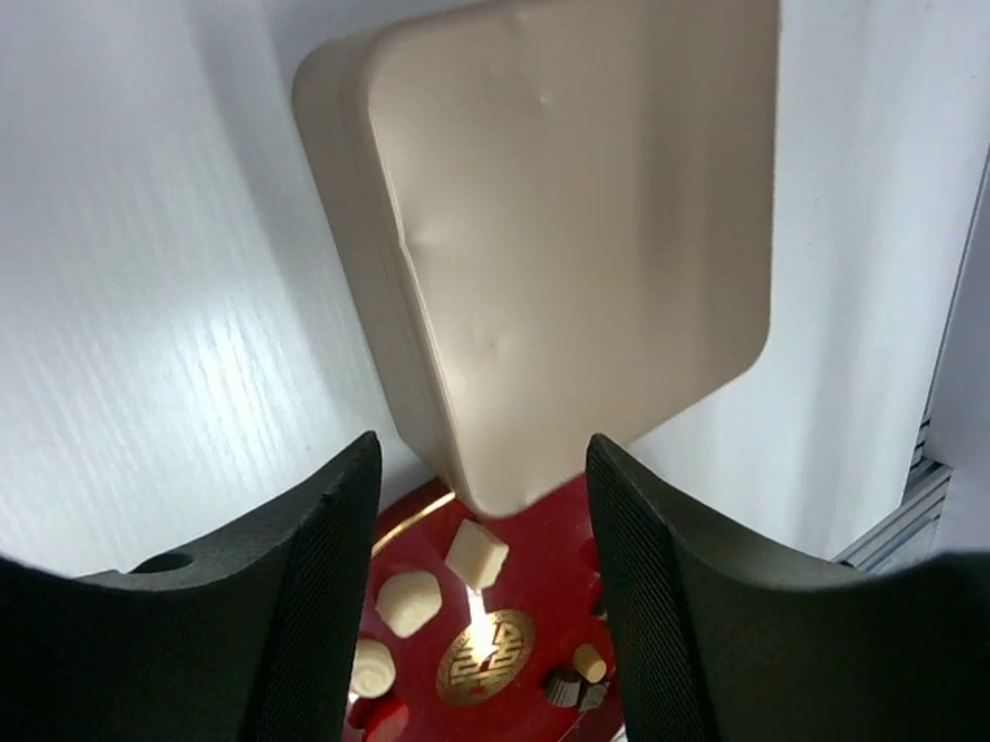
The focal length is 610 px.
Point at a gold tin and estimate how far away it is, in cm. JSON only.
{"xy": [573, 232], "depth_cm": 22.2}
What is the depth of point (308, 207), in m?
0.23
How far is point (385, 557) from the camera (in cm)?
30.8
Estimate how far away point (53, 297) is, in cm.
20.1
